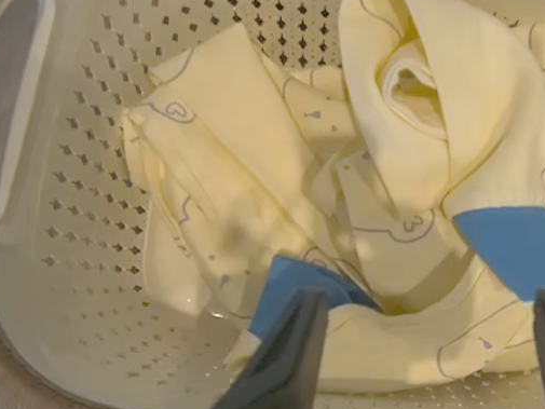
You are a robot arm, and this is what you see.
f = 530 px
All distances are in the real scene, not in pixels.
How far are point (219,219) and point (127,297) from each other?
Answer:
Approximately 6.1 centimetres.
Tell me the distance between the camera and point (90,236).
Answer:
31.3 centimetres or so.
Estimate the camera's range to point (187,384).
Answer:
Estimated at 24.7 centimetres.
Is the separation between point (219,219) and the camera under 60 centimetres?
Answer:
yes
